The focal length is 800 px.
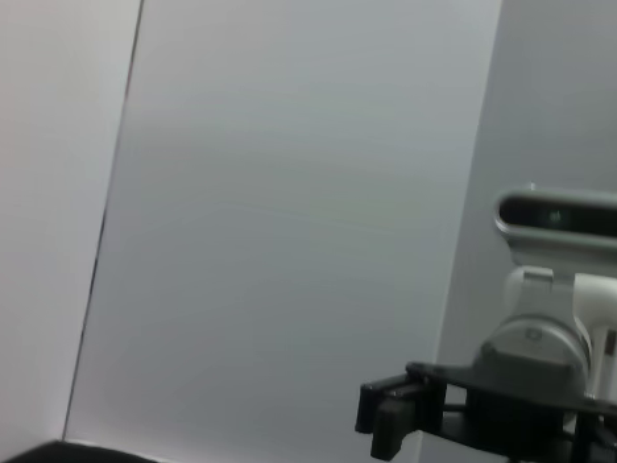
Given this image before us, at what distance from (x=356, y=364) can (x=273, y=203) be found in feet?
0.63

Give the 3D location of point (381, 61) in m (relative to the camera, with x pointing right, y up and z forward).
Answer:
(0.074, 0.173, 0.817)

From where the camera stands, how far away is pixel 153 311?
2.901 feet

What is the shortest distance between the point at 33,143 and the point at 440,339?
1.466ft

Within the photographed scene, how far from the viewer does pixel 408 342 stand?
0.84m

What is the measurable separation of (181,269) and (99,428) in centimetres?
20.7

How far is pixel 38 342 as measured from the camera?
83.6 centimetres

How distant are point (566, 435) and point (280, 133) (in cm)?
51.5

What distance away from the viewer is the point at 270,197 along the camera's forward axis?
0.85 metres

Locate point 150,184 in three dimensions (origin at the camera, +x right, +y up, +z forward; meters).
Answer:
(-0.170, 0.051, 0.866)

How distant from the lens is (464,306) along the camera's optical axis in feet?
2.74

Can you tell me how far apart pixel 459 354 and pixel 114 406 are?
0.39 m

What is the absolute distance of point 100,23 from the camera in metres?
0.77

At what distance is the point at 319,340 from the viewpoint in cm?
85.9

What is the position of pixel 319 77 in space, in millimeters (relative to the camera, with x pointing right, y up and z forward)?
(12, 159, 828)

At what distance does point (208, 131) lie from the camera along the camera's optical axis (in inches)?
33.55

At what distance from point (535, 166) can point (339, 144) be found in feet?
0.66

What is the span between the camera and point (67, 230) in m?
0.82
